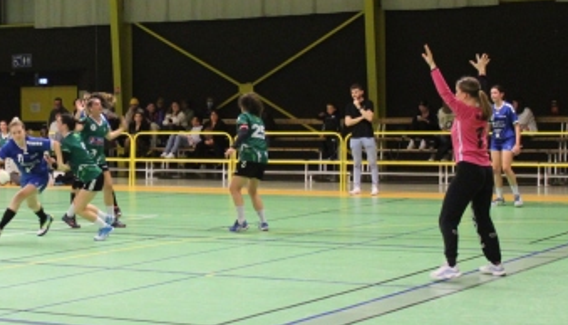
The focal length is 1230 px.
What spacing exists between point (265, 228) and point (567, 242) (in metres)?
4.18

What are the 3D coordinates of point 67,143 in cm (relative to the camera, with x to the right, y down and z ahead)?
(-293, -26, 1662)

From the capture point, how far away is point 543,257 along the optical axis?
582 inches

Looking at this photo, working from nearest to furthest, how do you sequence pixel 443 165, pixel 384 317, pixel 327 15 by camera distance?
pixel 384 317
pixel 443 165
pixel 327 15

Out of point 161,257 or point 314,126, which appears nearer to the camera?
point 161,257

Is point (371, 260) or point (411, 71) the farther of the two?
point (411, 71)

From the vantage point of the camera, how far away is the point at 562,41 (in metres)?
30.2

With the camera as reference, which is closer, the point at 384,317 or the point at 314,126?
the point at 384,317

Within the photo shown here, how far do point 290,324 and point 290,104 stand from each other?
23.0 metres

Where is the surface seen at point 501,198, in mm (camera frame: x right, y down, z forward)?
(4030, 657, 23541)

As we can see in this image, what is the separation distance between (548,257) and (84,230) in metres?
6.89

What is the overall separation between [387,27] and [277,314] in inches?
852

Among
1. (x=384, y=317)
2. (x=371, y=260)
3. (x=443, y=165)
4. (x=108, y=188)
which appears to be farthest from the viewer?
(x=443, y=165)

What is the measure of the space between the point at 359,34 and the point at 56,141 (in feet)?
53.3

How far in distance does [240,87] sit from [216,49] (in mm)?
1281

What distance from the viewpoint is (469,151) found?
12483 millimetres

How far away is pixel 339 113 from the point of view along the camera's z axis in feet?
105

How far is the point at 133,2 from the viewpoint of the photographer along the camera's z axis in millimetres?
33937

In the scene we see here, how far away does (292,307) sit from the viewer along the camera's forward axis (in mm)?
11021

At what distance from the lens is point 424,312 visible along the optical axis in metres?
10.7

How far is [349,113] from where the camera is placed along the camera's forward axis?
26.3 metres

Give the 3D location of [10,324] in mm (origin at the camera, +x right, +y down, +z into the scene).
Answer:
(-2249, 1338, 10107)

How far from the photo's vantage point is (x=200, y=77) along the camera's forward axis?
33.8 metres
